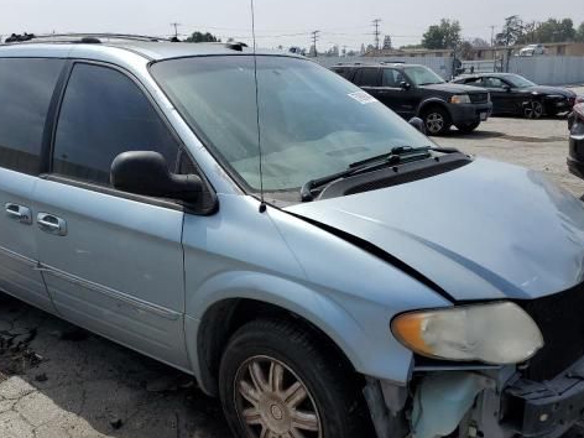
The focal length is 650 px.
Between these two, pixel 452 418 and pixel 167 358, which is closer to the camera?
pixel 452 418

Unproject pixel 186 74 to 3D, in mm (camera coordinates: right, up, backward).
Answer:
(-519, 705, -3176)

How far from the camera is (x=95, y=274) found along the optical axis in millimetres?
3192

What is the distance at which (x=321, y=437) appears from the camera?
8.10 feet

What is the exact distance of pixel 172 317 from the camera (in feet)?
9.53

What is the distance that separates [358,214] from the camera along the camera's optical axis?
249 centimetres

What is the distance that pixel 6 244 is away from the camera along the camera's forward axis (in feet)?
12.2

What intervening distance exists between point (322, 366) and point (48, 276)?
184 centimetres

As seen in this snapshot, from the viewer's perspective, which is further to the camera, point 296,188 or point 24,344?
point 24,344

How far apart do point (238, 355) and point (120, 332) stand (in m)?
0.90

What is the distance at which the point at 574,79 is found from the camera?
51.2 metres

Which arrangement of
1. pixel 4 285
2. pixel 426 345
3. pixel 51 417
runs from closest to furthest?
pixel 426 345, pixel 51 417, pixel 4 285

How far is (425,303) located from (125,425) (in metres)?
1.82

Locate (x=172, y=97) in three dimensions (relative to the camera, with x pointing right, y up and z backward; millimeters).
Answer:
(-551, 561, -2982)

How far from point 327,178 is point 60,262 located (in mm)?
1540

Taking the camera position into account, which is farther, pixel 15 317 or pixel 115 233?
pixel 15 317

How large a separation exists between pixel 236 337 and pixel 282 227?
0.52 meters

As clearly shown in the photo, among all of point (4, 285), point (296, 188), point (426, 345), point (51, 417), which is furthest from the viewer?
point (4, 285)

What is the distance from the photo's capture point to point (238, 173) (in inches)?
109

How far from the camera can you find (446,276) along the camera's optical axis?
7.41 feet

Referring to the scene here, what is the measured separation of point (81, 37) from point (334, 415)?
105 inches

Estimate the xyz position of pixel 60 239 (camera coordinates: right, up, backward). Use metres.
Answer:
(-1.21, -0.11, -3.32)

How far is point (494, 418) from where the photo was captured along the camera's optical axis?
7.36 feet
